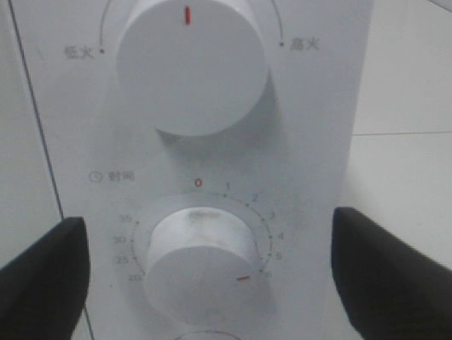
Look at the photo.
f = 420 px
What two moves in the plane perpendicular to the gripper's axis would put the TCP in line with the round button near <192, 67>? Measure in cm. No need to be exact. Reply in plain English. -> You point straight at the round button near <192, 67> after moving 1 cm left and 6 cm up.
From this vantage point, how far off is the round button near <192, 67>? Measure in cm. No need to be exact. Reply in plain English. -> The depth at the round button near <192, 67> is 10 cm.
